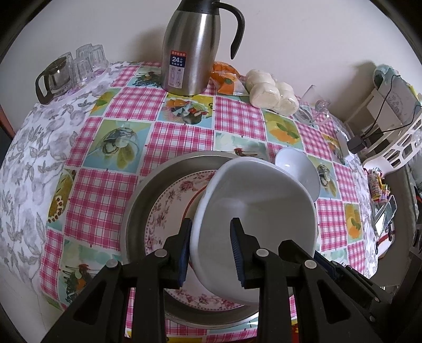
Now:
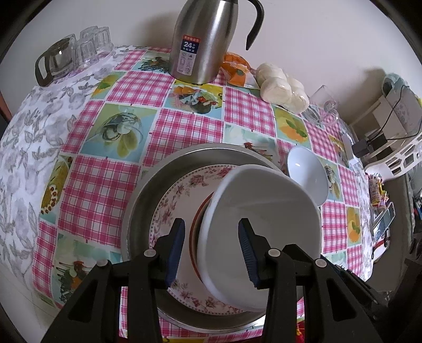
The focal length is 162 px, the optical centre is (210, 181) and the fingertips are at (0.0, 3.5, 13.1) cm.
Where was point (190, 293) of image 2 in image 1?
[184, 290]
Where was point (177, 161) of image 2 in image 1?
[168, 170]
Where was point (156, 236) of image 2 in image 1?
[152, 237]
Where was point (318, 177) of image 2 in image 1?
[309, 177]
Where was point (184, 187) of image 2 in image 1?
[175, 192]
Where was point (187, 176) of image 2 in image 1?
[177, 182]
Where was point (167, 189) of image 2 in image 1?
[159, 195]
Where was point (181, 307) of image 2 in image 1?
[175, 304]
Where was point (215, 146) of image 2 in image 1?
[203, 154]
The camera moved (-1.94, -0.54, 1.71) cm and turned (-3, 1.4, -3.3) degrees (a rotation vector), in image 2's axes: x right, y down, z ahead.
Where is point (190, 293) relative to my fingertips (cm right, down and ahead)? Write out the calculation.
In image 1: (184, 290)
Lens distortion: too large to triangulate
Estimated depth ≈ 14.5 cm
Right of the camera ≈ -2.2 cm
Down from the camera ≈ 12.2 cm
Offset = (right, down, depth) - fingertips = (-2.2, 12.2, 14.5) - (0.0, 3.5, 13.1) = (-2.2, 8.7, 1.4) cm
Between the fingers? no
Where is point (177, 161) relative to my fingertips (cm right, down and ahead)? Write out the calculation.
In image 1: (168, 170)
Lens distortion: small
Without the rotation = (168, 170) rotated by (3, -1.4, 3.3) degrees = (164, 159)
Disparity in x = 164 - 177 = -13 px
Pixels from centre = 164 - 210 = -46 px
Depth = (focal length · move right - pixels from centre · move ahead) / disparity = (162 · (-1.94) - (-46) · 1.71) / (-13) = (-314.28 - (-78.66)) / (-13) = -235.62 / (-13) = 18.1 cm
Right of the camera = (x - centre x) · depth / focal length = (177 - 210) · 18.1 / 162 = -3.7 cm
Down from the camera = (y - centre y) · depth / focal length = (161 - 181) · 18.1 / 162 = -2.2 cm
Offset = (right, down, depth) - fingertips = (-3.7, -2.2, 18.1) - (0.0, 3.5, 13.1) = (-3.7, -5.7, 5.0) cm
Between the fingers? no
